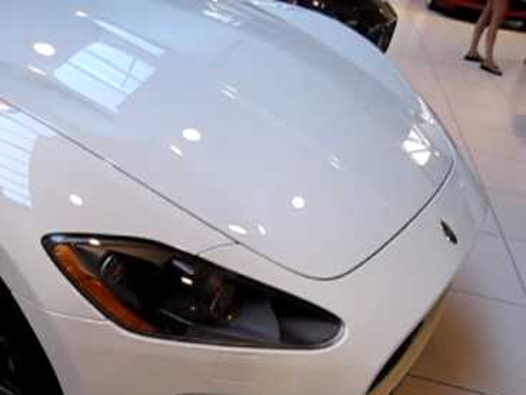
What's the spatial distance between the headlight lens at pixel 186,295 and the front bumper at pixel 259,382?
0.22m

